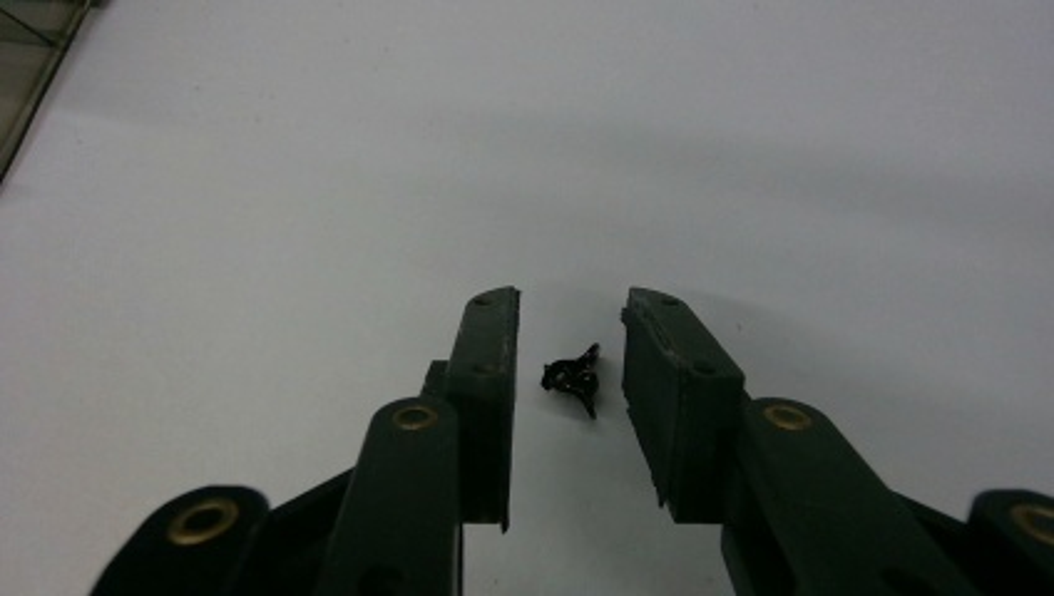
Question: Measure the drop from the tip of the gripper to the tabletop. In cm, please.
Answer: about 1.7 cm

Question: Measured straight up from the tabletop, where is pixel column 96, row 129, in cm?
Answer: about 0.0 cm

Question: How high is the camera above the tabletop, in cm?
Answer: about 12.6 cm

